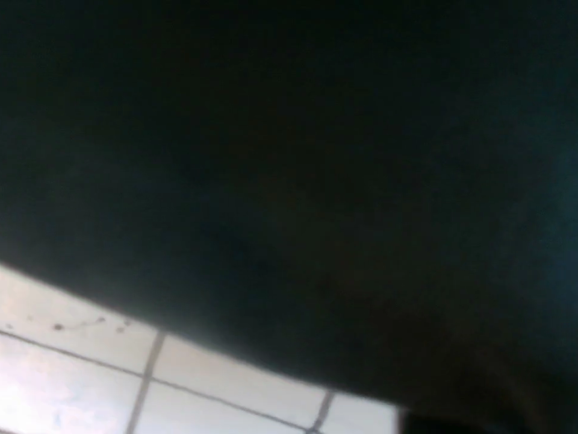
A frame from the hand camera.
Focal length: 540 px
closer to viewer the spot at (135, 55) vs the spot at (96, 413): spot at (135, 55)
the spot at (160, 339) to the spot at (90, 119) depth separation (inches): 1.0
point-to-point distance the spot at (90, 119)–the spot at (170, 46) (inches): 0.9
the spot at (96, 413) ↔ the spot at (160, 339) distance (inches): 1.3
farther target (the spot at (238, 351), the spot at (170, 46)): spot at (238, 351)
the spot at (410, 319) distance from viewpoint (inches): 5.1
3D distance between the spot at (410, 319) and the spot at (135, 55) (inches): 3.3
